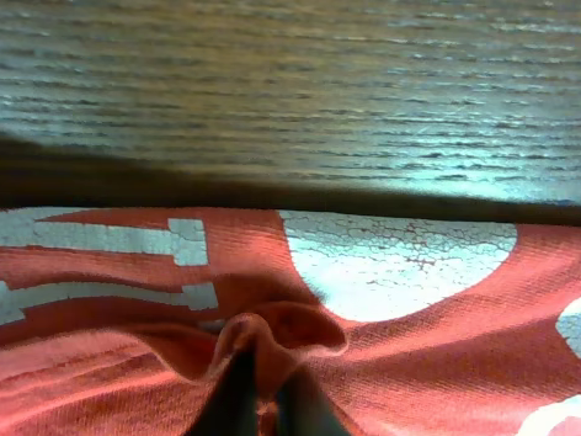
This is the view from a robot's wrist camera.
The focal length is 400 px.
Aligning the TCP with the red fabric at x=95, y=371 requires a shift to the left.
